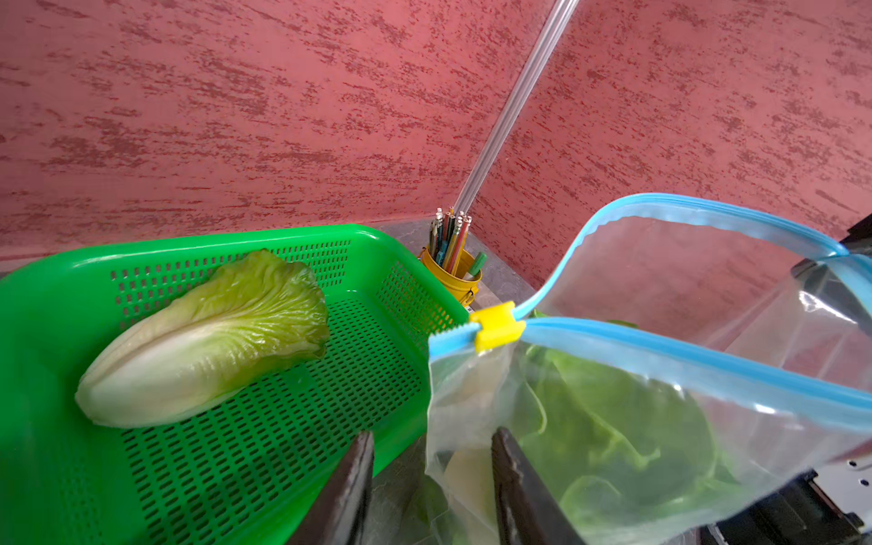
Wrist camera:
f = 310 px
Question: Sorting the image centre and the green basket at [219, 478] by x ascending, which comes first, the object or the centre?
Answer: the object

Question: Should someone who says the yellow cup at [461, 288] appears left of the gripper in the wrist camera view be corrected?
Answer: yes

